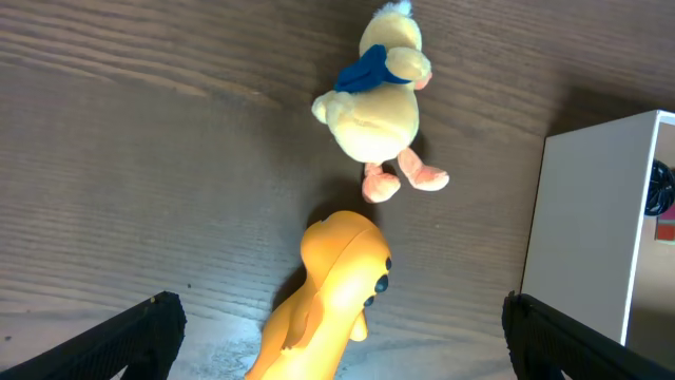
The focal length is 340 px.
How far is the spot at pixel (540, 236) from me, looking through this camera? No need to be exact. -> Roughly 12 inches.
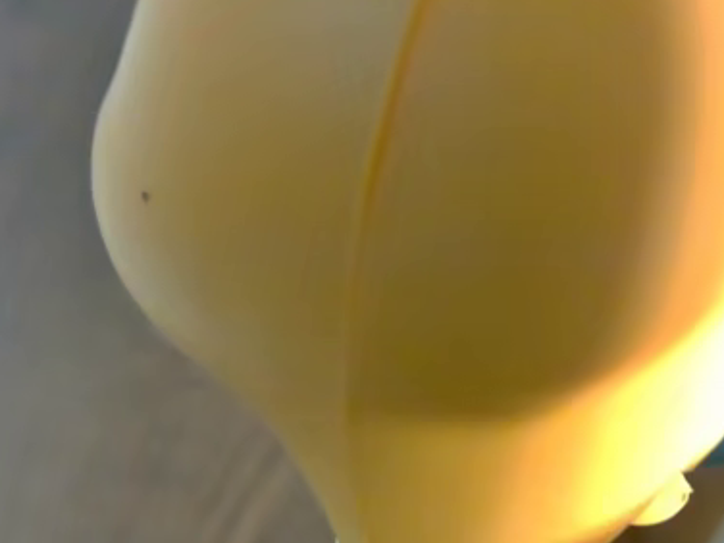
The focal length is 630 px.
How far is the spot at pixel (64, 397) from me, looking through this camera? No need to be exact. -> Roughly 14 inches.
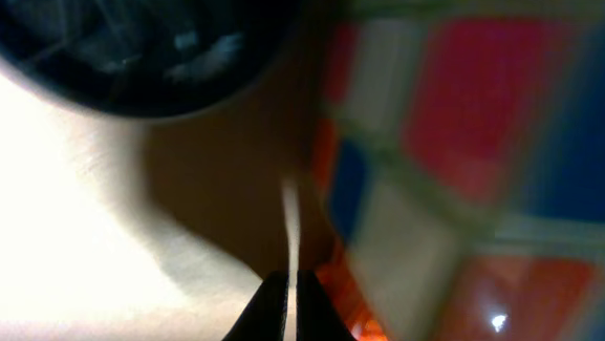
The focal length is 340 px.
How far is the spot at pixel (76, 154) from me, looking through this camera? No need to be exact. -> Roughly 3 inches.
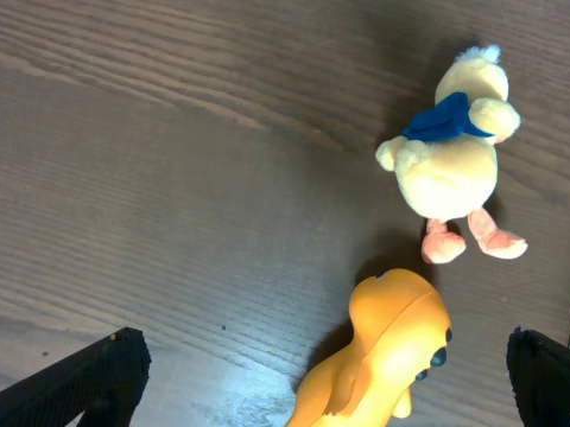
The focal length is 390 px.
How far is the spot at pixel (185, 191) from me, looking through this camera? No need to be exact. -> Roughly 12 inches.
